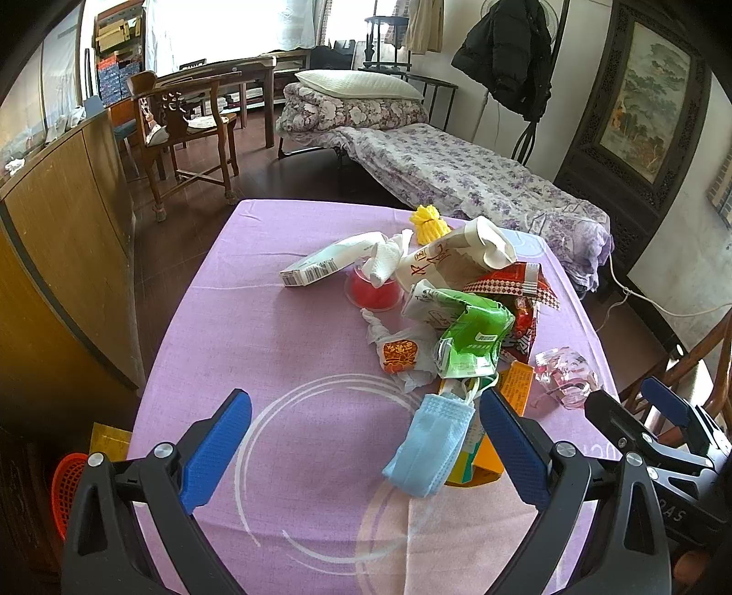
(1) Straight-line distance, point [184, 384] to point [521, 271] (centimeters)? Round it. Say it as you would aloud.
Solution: twenty-eight centimetres
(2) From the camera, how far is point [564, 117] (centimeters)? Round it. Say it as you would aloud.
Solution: ninety-two centimetres
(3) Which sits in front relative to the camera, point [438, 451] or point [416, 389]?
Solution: point [438, 451]
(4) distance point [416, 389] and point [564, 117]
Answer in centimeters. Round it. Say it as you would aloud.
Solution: one hundred sixty-two centimetres
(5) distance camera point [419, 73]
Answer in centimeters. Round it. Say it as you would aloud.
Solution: one hundred fifty-three centimetres
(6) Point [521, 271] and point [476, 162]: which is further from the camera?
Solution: point [476, 162]
